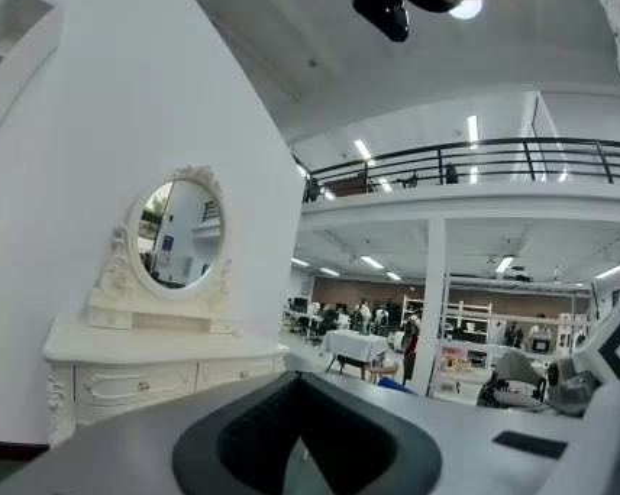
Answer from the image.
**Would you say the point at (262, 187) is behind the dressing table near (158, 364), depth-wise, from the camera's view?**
Yep.

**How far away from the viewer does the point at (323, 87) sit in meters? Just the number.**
4.11

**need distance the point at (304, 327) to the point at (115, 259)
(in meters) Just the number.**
5.56

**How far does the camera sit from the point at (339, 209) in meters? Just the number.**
4.02

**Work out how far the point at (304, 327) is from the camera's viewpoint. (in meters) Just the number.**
5.82

